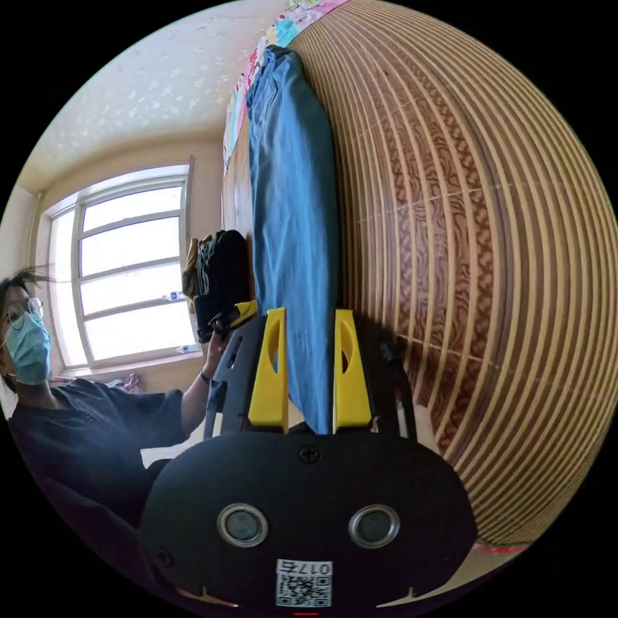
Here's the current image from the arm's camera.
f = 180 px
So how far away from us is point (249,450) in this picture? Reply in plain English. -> Around 0.044 m.
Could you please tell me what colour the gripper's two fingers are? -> The gripper's two fingers are yellow.
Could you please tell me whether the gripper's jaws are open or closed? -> They are open.
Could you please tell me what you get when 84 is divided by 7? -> 84 divided by 7 is 12.
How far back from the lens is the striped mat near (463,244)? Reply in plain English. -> The camera is 0.057 m from the striped mat near (463,244).
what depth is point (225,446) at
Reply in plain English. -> I'd estimate 0.044 m.
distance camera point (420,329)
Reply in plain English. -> Maybe 0.086 m.
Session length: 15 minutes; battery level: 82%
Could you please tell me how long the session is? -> The session is 15 minutes long.
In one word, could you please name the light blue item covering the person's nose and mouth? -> Mask
